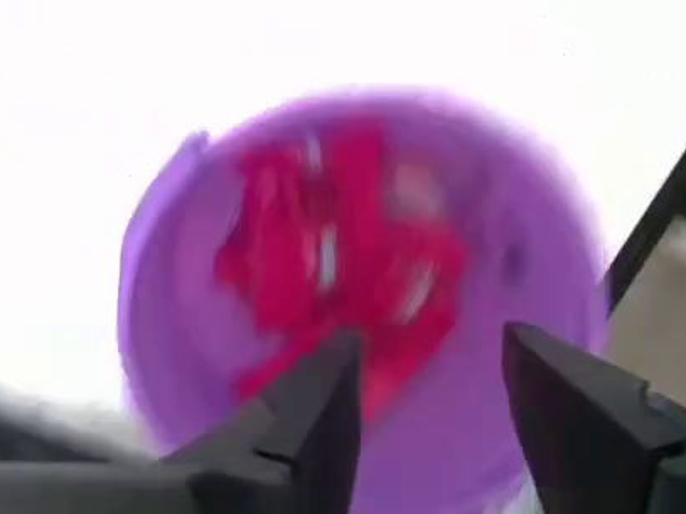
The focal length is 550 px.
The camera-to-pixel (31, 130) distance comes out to 24.9cm.
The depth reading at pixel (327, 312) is 23.3cm.
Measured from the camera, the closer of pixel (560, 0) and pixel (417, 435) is pixel (417, 435).
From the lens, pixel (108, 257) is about 26.8cm away.
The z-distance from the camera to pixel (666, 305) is 123.0cm.
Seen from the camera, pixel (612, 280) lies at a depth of 29.4cm.
